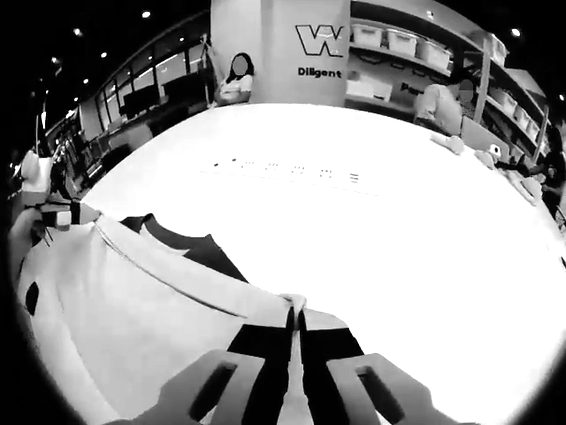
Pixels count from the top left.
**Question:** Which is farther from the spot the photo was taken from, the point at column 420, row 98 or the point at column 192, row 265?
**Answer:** point at column 420, row 98

